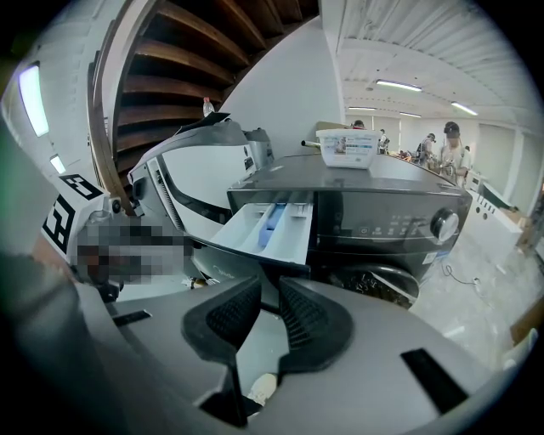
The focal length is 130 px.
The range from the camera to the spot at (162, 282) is 1021 mm.
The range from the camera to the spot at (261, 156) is 1102 mm.
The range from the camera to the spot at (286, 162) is 493 mm.
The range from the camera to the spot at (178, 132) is 450 mm.
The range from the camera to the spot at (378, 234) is 199 mm.
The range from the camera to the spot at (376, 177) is 215 mm.
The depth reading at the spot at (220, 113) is 496 mm.
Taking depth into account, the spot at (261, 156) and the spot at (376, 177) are 1046 mm apart.
